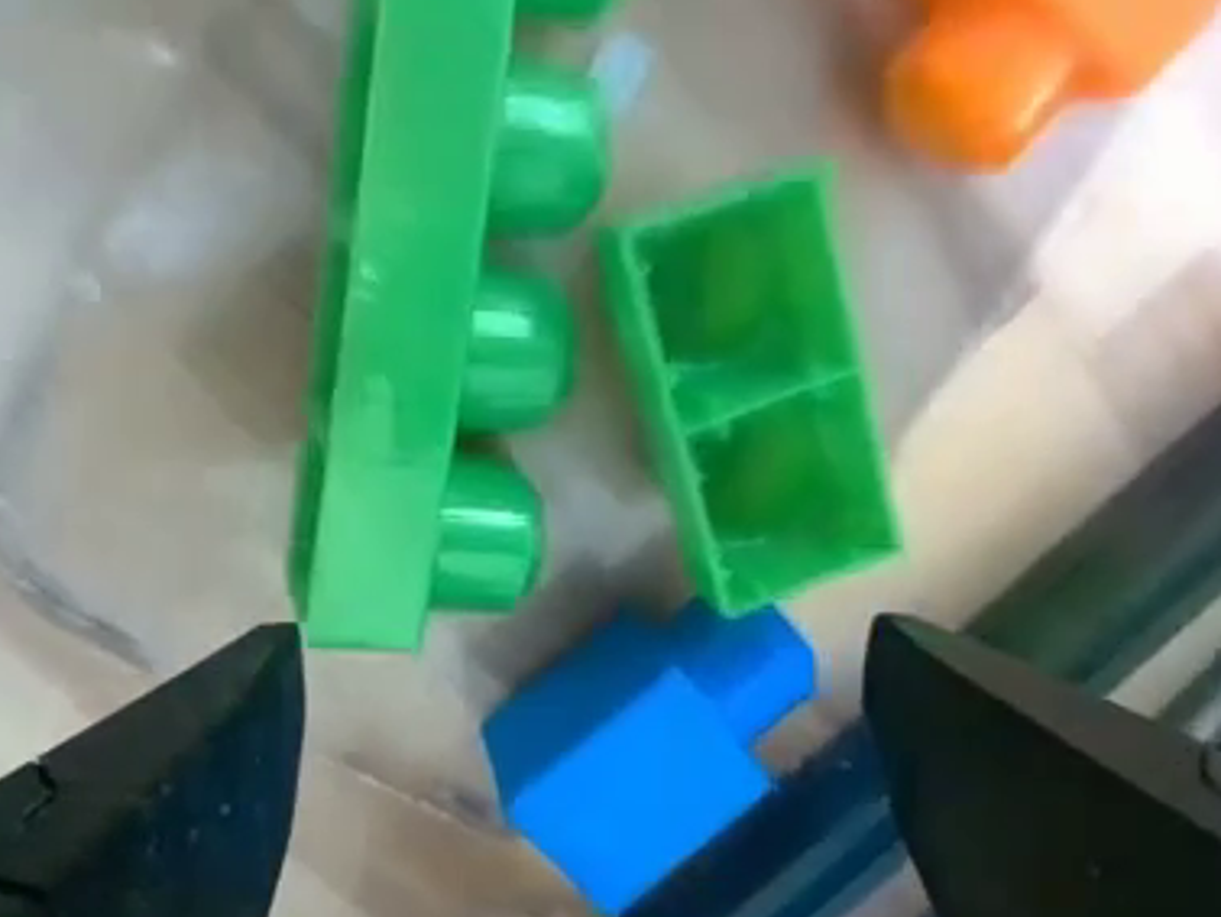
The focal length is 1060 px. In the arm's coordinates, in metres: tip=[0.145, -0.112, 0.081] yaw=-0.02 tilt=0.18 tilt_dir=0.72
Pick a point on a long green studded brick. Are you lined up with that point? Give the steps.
Long green studded brick: pixel (425, 296)
Where the gripper would land: (521, 520)
Error right in the image ≈ -0.016 m
Error up in the image ≈ 0.037 m
Image right, in the arm's axes = (cos(yaw), sin(yaw)) = (cos(-0.02), sin(-0.02)) = (1.000, -0.020)
Image up, in the arm's axes = (-sin(yaw), cos(yaw)) = (0.020, 1.000)
Move = error right · image right + error up · image up = -0.016 · (1.000, -0.020) + 0.037 · (0.020, 1.000) = (-0.015, 0.037) m
Goal = tip + move = (0.145, -0.112) + (-0.015, 0.037) = (0.130, -0.075) m
Length of the move = √((-0.015)² + 0.037²) = 0.040 m
Lined up (within 0.02 m)? 0.040 ≥ 0.02, so no
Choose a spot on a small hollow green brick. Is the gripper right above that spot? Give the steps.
Small hollow green brick: pixel (762, 396)
Where the gripper would land: (521, 520)
Error right in the image ≈ 0.035 m
Error up in the image ≈ 0.022 m
Image right, in the arm's axes = (cos(yaw), sin(yaw)) = (cos(-0.02), sin(-0.02)) = (1.000, -0.020)
Image up, in the arm's axes = (-sin(yaw), cos(yaw)) = (0.020, 1.000)
Move = error right · image right + error up · image up = 0.035 · (1.000, -0.020) + 0.022 · (0.020, 1.000) = (0.035, 0.021) m
Goal = tip + move = (0.145, -0.112) + (0.035, 0.021) = (0.180, -0.091) m
Length of the move = √(0.035² + 0.021²) = 0.041 m
Lined up (within 0.02 m)? 0.041 ≥ 0.02, so no
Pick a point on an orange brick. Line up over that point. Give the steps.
Orange brick: pixel (1057, 14)
Where the gripper would land: (521, 520)
Error right in the image ≈ 0.082 m
Error up in the image ≈ 0.080 m
Image right, in the arm's axes = (cos(yaw), sin(yaw)) = (cos(-0.02), sin(-0.02)) = (1.000, -0.020)
Image up, in the arm's axes = (-sin(yaw), cos(yaw)) = (0.020, 1.000)
Move = error right · image right + error up · image up = 0.082 · (1.000, -0.020) + 0.080 · (0.020, 1.000) = (0.084, 0.078) m
Goal = tip + move = (0.145, -0.112) + (0.084, 0.078) = (0.229, -0.034) m
Length of the move = √(0.084² + 0.078²) = 0.115 m
Already lined up (within 0.02 m)? 0.115 ≥ 0.02, so no
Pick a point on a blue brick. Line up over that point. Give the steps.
Blue brick: pixel (646, 746)
Where the gripper would land: (521, 520)
Error right in the image ≈ 0.021 m
Error up in the image ≈ -0.040 m
Image right, in the arm's axes = (cos(yaw), sin(yaw)) = (cos(-0.02), sin(-0.02)) = (1.000, -0.020)
Image up, in the arm's axes = (-sin(yaw), cos(yaw)) = (0.020, 1.000)
Move = error right · image right + error up · image up = 0.021 · (1.000, -0.020) + (-0.040) · (0.020, 1.000) = (0.020, -0.040) m
Goal = tip + move = (0.145, -0.112) + (0.020, -0.040) = (0.165, -0.152) m
Length of the move = √(0.020² + (-0.040)²) = 0.045 m
Already lined up (within 0.02 m)? 0.045 ≥ 0.02, so no
